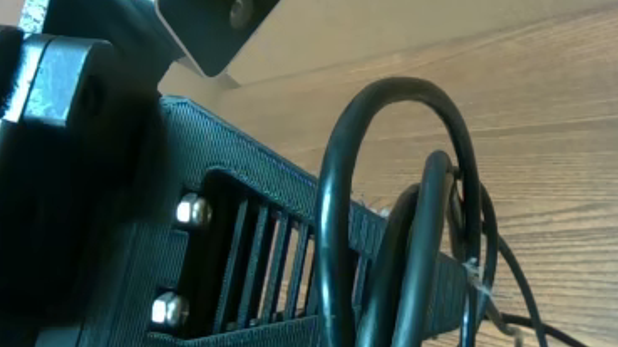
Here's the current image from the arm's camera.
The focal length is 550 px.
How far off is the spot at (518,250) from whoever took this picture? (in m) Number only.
0.475
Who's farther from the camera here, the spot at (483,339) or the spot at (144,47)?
spot at (483,339)
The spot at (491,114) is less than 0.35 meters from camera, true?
nope
